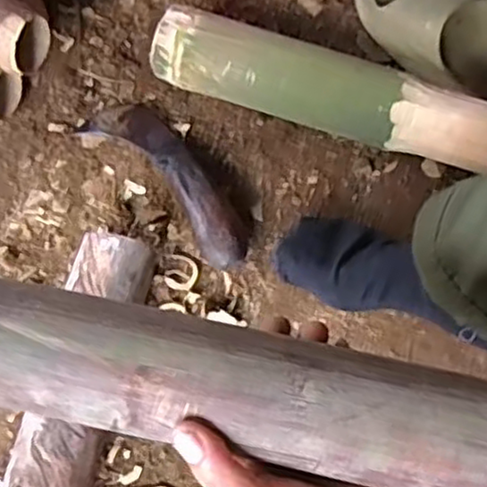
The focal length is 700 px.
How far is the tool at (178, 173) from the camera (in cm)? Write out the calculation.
Edges: (101, 110), (246, 255)
Real size parallel to the image plane ≈ 19.7 cm
Apparent size = √((246 - 101)² + (255 - 110)²) = 205 px
Depth = focal length × real size / apparent size = 700 × 19.7 / 205 = 67.3 cm
